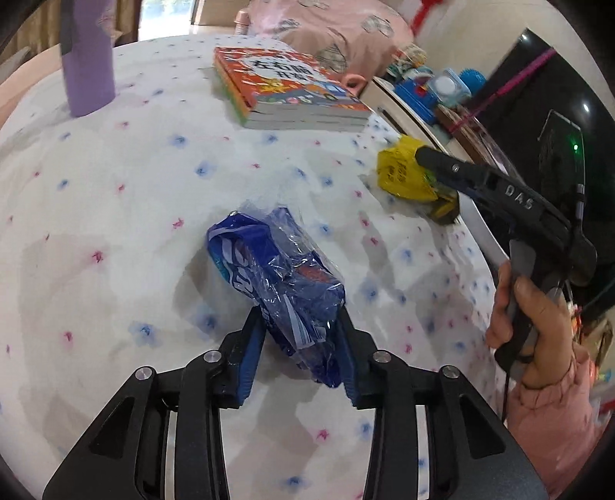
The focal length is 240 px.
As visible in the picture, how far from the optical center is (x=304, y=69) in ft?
0.834

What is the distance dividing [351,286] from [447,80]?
1367 millimetres

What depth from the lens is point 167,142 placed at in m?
0.161

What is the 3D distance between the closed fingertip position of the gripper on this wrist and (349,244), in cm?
7.3

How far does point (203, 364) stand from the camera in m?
0.071

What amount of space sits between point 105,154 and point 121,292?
0.123 metres

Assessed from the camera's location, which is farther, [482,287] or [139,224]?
[482,287]

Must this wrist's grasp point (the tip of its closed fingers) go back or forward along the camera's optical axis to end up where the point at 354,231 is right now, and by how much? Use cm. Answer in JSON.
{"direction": "forward", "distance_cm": 5.2}

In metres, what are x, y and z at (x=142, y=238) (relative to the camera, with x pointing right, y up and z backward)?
(-0.095, 0.009, -0.125)

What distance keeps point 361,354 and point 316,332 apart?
0.97 inches

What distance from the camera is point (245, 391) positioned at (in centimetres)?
7.0

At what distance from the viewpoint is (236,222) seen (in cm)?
11.8

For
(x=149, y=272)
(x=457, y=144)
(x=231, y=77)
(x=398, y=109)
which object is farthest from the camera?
(x=398, y=109)

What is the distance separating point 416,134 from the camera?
3.103ft

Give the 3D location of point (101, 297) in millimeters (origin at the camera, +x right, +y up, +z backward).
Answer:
(-112, -26, -101)

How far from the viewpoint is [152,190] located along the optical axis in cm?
14.0

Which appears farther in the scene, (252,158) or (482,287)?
(482,287)

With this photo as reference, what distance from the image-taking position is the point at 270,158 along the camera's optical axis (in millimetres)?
187

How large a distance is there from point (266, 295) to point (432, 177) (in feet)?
0.623

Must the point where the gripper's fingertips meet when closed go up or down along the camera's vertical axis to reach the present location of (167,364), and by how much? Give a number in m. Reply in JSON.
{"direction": "down", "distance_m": 0.024}

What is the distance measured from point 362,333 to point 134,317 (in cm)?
11.7

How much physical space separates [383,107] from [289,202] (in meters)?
1.274

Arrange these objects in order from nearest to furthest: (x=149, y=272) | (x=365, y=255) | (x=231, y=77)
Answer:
(x=149, y=272) < (x=365, y=255) < (x=231, y=77)

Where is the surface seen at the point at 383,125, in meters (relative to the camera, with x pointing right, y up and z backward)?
(0.126, 0.182, -0.289)

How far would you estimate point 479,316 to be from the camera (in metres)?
0.196

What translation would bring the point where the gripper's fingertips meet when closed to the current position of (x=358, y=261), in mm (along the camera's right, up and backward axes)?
(47, 28, -41)

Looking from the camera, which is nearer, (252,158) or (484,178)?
(484,178)
